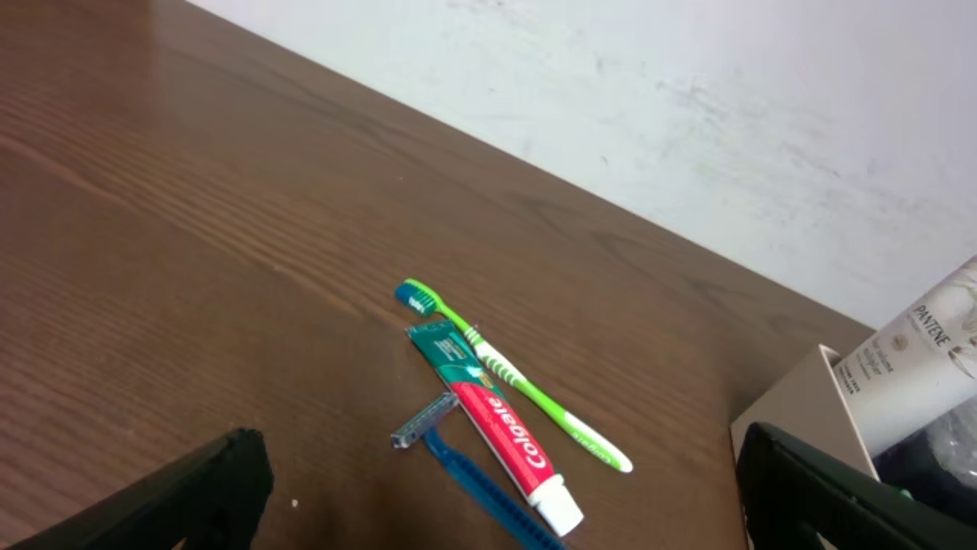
### If the Pantene bottle at pixel (907, 373) should be pushed toward the toothpaste tube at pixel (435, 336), do the fingers go on its left or right side in the camera image?
right

### Where should a robot be, right or left of the Pantene bottle at pixel (907, 373), to push it away from the side edge of the picture it's nearest?
right

